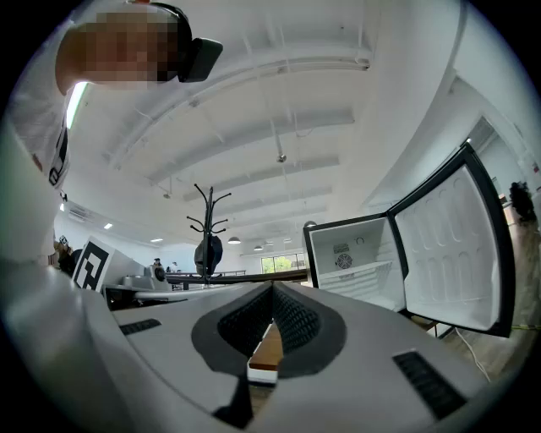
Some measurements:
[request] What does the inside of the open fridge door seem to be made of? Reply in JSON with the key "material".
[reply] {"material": "plastic"}
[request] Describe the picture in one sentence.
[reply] A fisheye view from a gripper shows its two jaws near a brown and white object, with an open mini fridge on the right, a dark coat stand behind, and a person with a blurred face at the upper left in a white-ceilinged room.
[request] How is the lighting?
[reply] Bright and fairly even
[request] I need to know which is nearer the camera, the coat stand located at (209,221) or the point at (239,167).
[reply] the coat stand located at (209,221)
